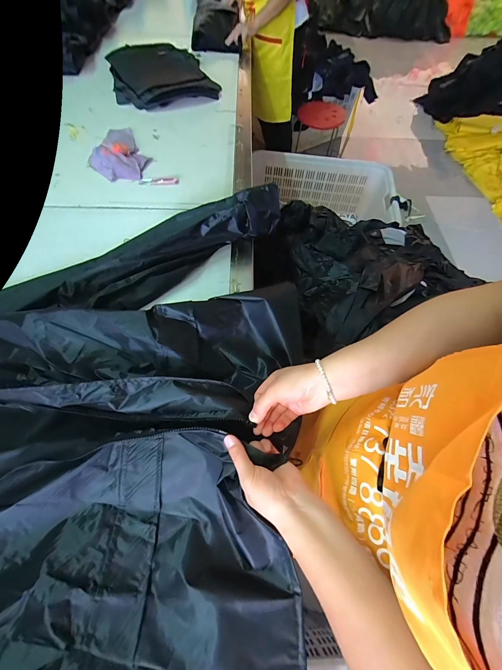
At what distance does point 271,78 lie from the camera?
4.554 feet

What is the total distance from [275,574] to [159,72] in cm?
153.9

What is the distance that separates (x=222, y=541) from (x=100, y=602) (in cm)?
15.2

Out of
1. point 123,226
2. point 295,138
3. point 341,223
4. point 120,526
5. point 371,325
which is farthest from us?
point 295,138

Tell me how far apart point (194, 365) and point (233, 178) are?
1.894 ft

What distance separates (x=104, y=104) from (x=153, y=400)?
3.442 feet

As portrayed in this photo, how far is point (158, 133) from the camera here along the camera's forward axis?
32.94 inches

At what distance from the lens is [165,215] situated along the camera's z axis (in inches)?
26.57

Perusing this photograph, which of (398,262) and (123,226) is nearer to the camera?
(123,226)

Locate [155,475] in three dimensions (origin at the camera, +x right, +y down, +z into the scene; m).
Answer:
(-0.135, 0.200, 0.393)

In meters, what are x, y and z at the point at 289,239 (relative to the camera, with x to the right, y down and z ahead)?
(0.145, -0.361, 1.044)

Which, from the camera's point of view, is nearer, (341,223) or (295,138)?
(341,223)

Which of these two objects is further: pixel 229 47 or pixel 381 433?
pixel 229 47

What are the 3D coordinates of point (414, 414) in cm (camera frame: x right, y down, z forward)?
(14.3, 6.9, 24.2)

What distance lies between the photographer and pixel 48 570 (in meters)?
0.34

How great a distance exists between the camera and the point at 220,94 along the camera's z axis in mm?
970

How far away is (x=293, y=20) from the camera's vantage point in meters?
1.22

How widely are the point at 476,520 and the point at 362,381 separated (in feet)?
0.53

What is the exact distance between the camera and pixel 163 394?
0.39 metres

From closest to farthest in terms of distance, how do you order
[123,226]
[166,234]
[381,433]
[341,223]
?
[381,433]
[166,234]
[123,226]
[341,223]

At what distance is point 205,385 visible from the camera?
40.1 cm

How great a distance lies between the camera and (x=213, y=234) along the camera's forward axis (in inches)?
22.96

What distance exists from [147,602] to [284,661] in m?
0.17
